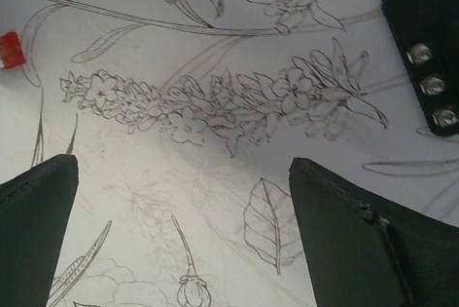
I'm aiming for the small red fuse at x=7, y=46: left or right from here? Answer in a sentence.
=> Pretty sure it's left.
How far does the arm still need to advance before the fingertips are even with the small red fuse at x=7, y=46? No need to be exact. Tell me briefly.
=> Approximately 90 mm.
